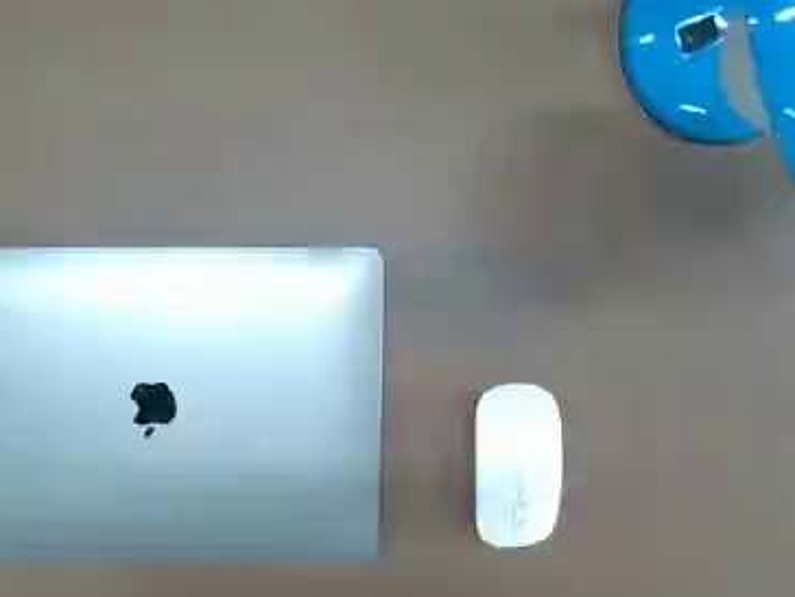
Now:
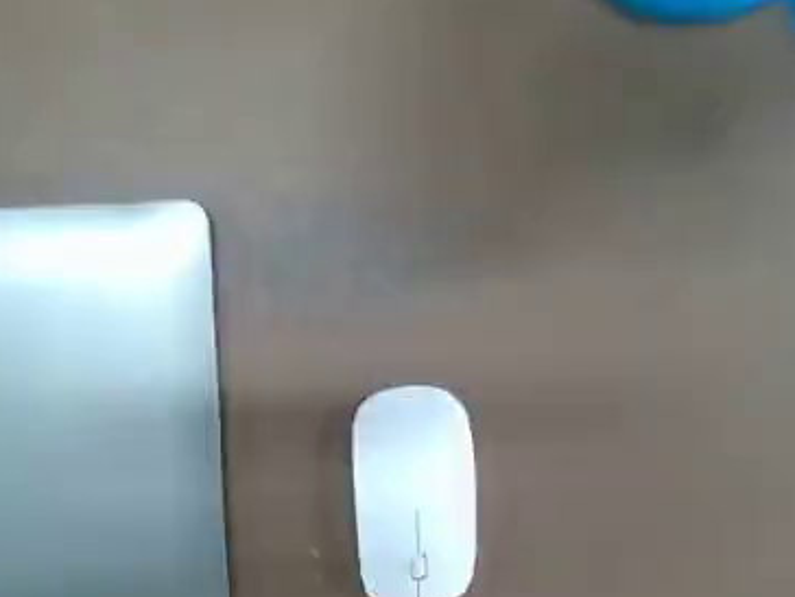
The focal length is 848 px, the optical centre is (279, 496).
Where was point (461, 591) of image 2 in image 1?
[548, 534]
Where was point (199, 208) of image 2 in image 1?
[377, 252]
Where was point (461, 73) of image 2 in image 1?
[562, 169]
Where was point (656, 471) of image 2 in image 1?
[688, 452]
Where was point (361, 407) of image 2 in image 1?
[482, 397]
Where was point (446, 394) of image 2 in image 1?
[545, 393]
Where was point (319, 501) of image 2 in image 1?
[447, 465]
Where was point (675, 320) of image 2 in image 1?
[704, 344]
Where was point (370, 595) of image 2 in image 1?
[481, 536]
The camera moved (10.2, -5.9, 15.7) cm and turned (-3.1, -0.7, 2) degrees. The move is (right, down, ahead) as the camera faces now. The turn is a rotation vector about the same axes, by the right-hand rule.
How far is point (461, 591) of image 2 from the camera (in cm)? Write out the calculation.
Same point in image 1: (548, 534)
Lens distortion: small
With the camera's turn undone = (548, 534) rotated by (3.1, 0.7, -2) degrees = (560, 479)
Disparity in y = 479 − 591 = -112 px
Pixels from centre = 479 − 496 = -17 px
Depth = (focal length × move down − pixels from centre × move ahead) / disparity = (848 × (-5.9) − (-17) × 15.7) / (-112) = (-5003.2 − (-266.9)) / (-112) = -4736.3 / (-112) = 42.3 cm
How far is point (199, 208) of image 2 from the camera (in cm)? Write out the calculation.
Same point in image 1: (377, 252)
Lens distortion: small
With the camera's turn undone = (377, 252) rotated by (3.1, 0.7, -2) degrees = (380, 198)
Disparity in x = 380 − 199 = 181 px
Pixels from centre = 380 − 279 = 101 px
Depth = (focal length × move right − pixels from centre × move ahead) / disparity = (848 × 10.2 − 101 × 15.7) / 181 = (8649.6 − 1585.7) / 181 = 7063.9 / 181 = 39.0 cm
